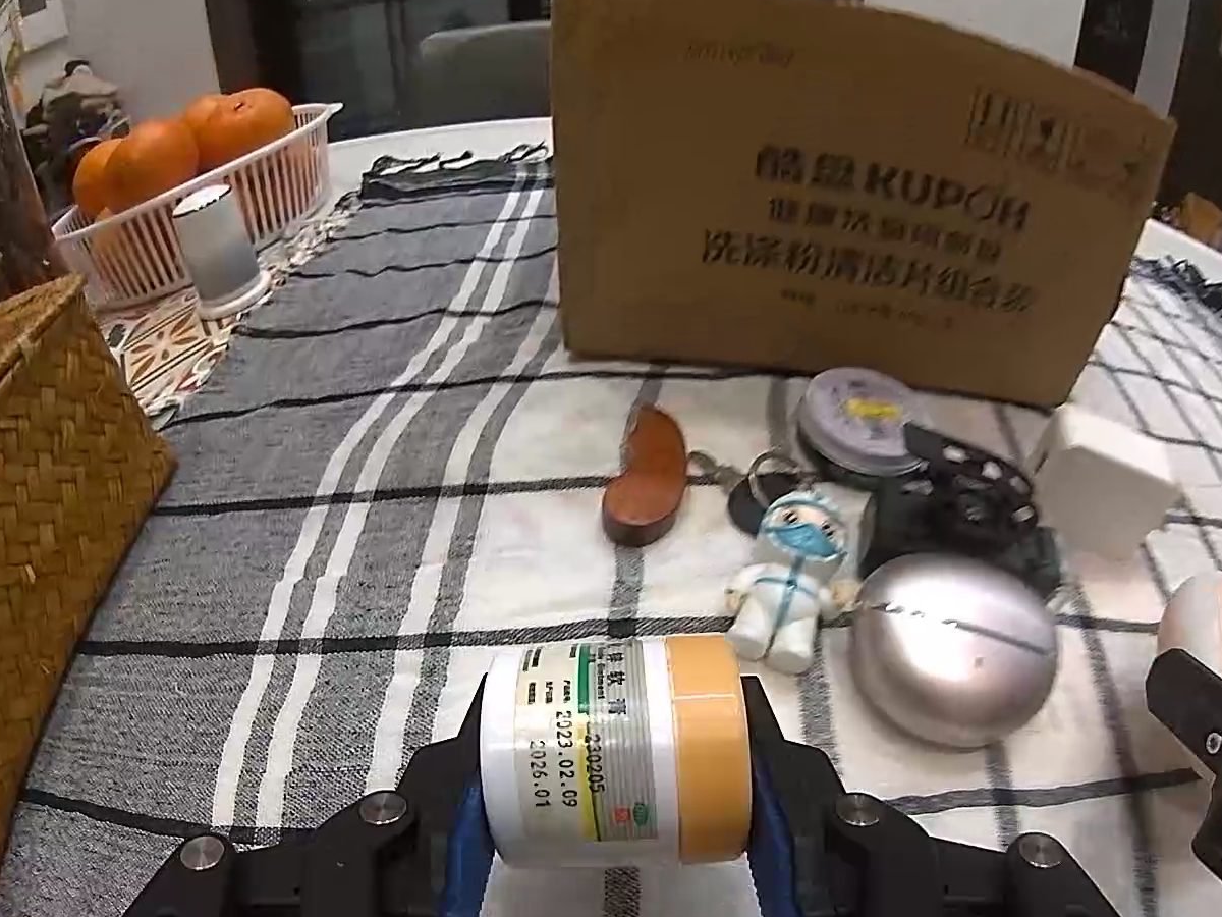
Should the operator aim the camera further left or right to frame the white charger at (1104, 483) in the middle? Format: JSON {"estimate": "right"}
In a horizontally flipped print of this photo, which half, left or right, should you tell a friend to check for the white charger? Format: JSON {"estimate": "left"}
